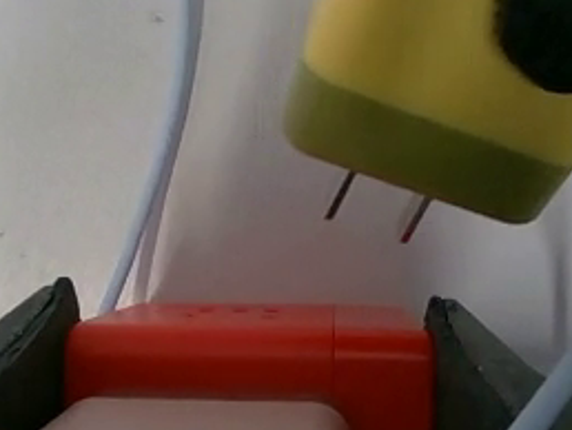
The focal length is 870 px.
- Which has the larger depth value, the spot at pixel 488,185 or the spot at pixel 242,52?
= spot at pixel 242,52
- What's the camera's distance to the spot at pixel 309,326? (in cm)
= 13.4
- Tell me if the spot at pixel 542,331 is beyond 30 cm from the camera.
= no
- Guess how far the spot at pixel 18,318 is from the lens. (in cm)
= 13.0
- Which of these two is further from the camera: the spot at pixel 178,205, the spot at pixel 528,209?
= spot at pixel 178,205
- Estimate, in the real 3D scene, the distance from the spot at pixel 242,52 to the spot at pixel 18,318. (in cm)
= 9.1
